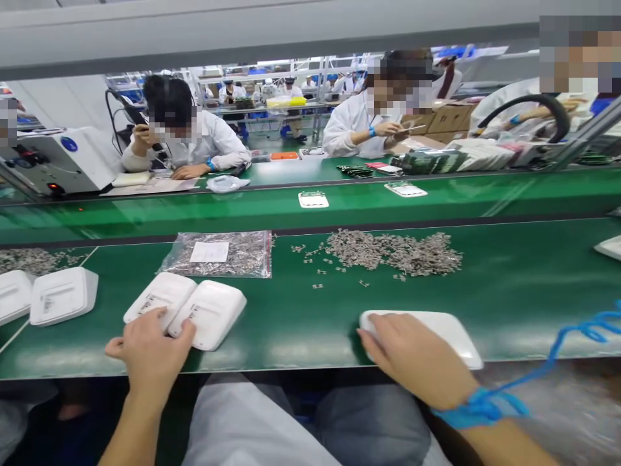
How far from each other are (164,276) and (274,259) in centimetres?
23.6

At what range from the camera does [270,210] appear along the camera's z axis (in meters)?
1.36

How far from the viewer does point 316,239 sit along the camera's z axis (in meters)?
0.54

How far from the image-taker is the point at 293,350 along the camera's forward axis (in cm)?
32.2

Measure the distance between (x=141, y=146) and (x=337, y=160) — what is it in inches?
36.11

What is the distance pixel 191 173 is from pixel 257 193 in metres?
0.43

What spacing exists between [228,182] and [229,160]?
279 millimetres

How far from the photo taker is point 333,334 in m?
0.36

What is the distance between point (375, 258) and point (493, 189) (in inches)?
38.16

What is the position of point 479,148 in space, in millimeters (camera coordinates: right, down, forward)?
(659, -452, 990)

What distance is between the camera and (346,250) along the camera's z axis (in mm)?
515

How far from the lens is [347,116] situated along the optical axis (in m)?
1.06

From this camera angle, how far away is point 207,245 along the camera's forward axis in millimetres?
438

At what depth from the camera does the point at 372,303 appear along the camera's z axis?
424mm

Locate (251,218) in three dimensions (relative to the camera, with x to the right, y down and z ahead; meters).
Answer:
(-0.403, -0.131, 1.343)

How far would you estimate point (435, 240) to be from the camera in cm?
52.6

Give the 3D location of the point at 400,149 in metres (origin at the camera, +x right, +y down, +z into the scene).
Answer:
(0.578, -0.743, 1.528)

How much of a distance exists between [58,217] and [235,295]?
107.4 cm

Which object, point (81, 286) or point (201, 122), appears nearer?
point (81, 286)
